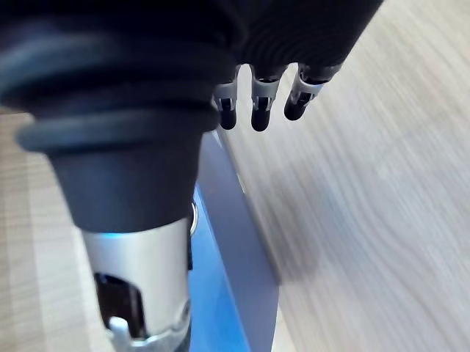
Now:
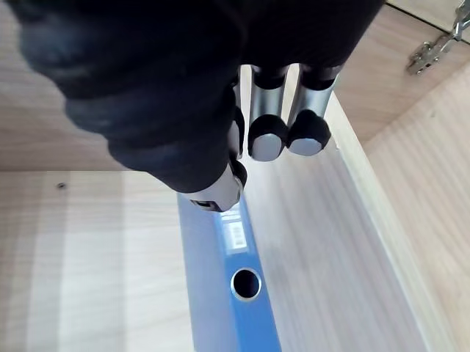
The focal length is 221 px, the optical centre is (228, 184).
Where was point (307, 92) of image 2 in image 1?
on the gripper
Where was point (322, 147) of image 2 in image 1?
moved
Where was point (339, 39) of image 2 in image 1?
on the gripper
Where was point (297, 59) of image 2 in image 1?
on the gripper
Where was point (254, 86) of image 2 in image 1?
on the gripper
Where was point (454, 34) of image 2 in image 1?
out of view
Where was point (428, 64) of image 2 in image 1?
out of view
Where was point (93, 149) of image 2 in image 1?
hidden
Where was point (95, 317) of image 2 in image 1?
hidden
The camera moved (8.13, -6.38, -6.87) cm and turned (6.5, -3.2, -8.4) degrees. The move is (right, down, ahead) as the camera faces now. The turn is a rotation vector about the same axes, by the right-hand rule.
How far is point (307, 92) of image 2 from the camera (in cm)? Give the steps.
Same point in image 1: it moves with the camera, so can't triangulate
Depth ≈ 11.3 cm
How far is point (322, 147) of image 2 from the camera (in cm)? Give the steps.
Same point in image 1: it moved, so can't triangulate
Depth ≈ 11.5 cm
